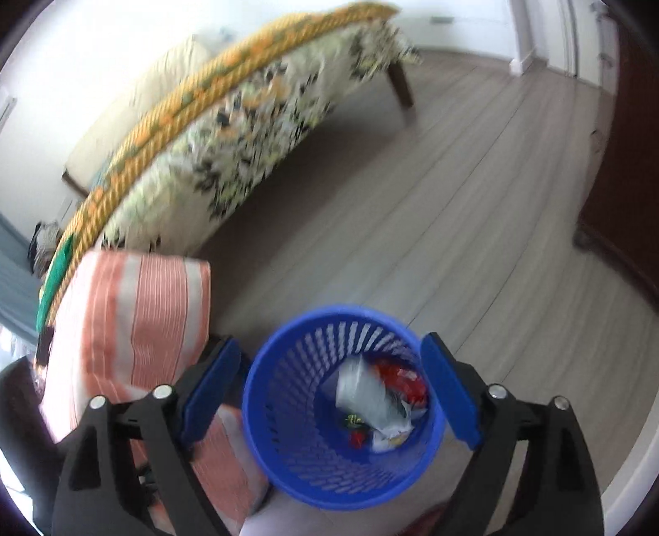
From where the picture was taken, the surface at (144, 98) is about 138.2 centimeters away.
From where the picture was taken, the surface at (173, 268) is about 37.7 centimeters away.
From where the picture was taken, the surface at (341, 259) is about 67.1 centimeters away.
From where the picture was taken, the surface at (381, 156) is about 79.8 centimeters away.
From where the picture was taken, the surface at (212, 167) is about 55.6 centimeters away.
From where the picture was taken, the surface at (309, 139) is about 102.8 centimeters away.
